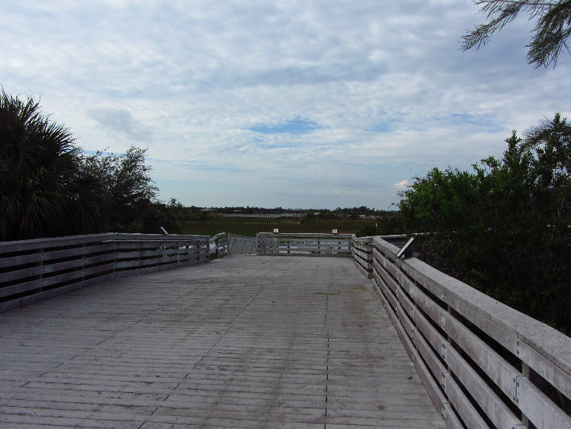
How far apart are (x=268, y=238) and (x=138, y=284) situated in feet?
47.7

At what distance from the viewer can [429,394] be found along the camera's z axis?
367cm

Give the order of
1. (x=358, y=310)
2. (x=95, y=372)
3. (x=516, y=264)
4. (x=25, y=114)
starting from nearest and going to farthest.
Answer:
(x=95, y=372)
(x=516, y=264)
(x=358, y=310)
(x=25, y=114)

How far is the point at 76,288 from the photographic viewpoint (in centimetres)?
822

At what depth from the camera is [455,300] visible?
9.96 ft

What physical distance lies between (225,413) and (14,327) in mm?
3647

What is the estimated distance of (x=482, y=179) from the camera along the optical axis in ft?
24.1

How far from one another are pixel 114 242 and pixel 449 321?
8.08 m

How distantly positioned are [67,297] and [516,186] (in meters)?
7.13

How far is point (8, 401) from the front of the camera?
3.56 meters

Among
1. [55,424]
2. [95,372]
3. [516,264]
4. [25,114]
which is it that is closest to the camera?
[55,424]

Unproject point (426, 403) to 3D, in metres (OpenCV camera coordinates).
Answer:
(1.09, 1.46, 3.56)

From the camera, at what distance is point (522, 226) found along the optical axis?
19.3ft

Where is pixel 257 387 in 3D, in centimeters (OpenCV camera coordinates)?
(-23, 145, 389)

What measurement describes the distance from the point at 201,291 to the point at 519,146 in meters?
5.89

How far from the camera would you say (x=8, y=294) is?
6.49 meters

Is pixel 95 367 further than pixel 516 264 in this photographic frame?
No

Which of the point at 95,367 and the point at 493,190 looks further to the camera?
the point at 493,190

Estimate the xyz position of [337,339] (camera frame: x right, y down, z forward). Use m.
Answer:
(0.60, 1.44, 5.34)

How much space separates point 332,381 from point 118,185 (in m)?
15.6

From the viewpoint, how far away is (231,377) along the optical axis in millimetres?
4116

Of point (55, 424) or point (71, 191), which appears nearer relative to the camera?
point (55, 424)

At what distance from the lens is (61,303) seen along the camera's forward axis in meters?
7.09
